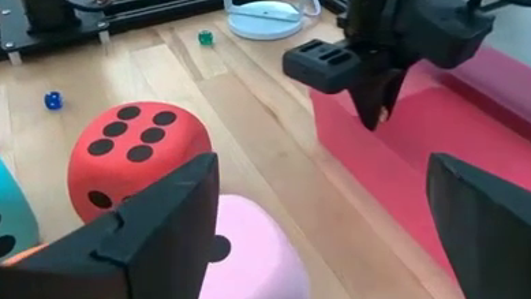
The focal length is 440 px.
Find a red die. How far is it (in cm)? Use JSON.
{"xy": [145, 135], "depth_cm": 30.5}
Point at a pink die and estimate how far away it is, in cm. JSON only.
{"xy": [254, 298], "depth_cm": 21.0}
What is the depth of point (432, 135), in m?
0.428
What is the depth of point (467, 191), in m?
0.087
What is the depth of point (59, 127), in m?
0.438
